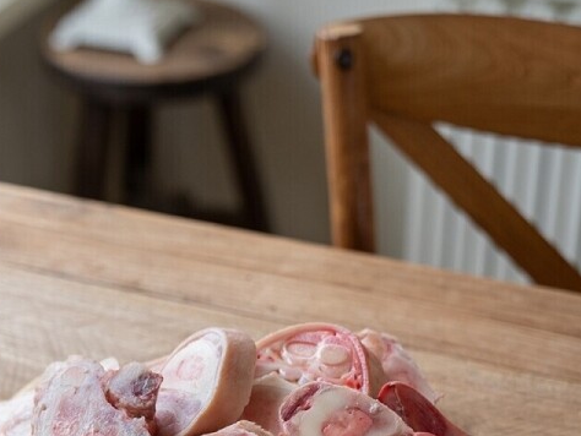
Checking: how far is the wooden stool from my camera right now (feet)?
Approx. 8.8 ft.
